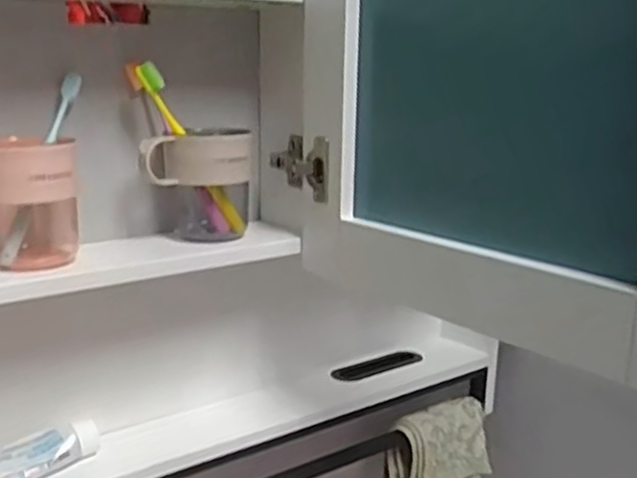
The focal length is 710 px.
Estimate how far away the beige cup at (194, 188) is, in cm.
68.6
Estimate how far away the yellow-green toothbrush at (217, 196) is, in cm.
67.9
